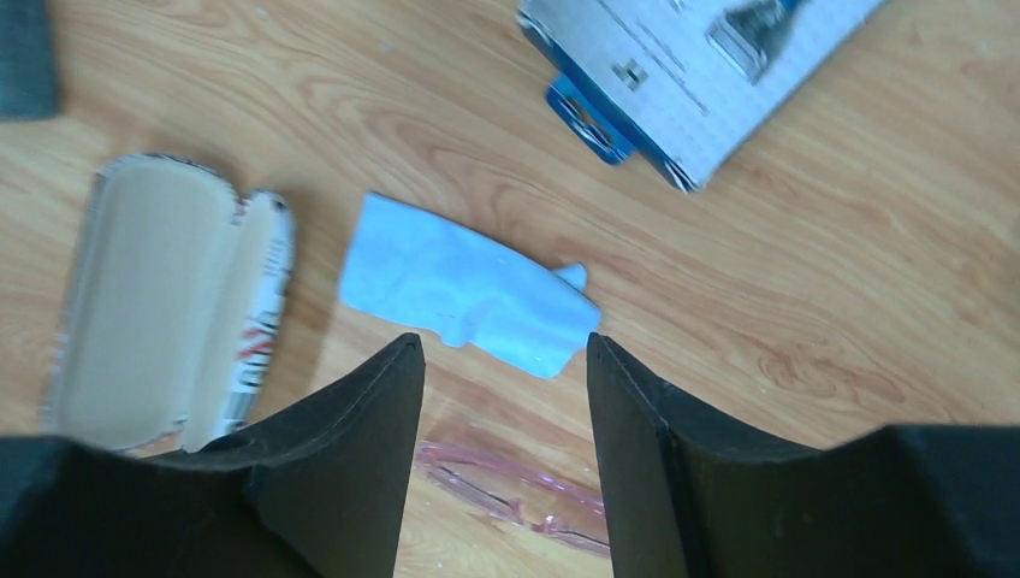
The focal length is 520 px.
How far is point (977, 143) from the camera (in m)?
0.258
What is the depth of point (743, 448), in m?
0.069
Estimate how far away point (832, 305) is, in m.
0.274
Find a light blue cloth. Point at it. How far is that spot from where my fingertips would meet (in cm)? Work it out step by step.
Where the fingertips would meet: pixel (484, 348), depth ≈ 14.9 cm
Light blue cloth: pixel (433, 277), depth ≈ 27.0 cm
Ahead = object depth − fingertip depth = 27.0 − 14.9 = 12.1 cm
Right of the fingertips ≈ -3.1 cm
Down from the fingertips ≈ -2.2 cm
Straight-line distance = √(ahead² + right² + down²) = √(12.1² + (-3.1)² + (-2.2)²) = 12.7 cm
